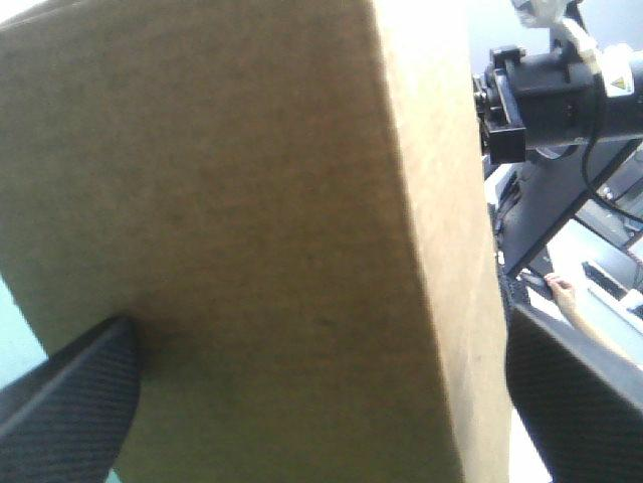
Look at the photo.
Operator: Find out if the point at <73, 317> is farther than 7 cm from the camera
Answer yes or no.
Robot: yes
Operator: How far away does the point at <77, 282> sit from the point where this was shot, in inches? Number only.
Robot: 4.6
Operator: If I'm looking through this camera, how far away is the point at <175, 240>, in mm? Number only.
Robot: 106
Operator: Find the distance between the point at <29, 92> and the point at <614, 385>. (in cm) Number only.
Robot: 11.9
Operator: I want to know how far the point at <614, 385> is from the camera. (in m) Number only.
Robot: 0.081
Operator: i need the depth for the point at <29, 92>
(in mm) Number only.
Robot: 100
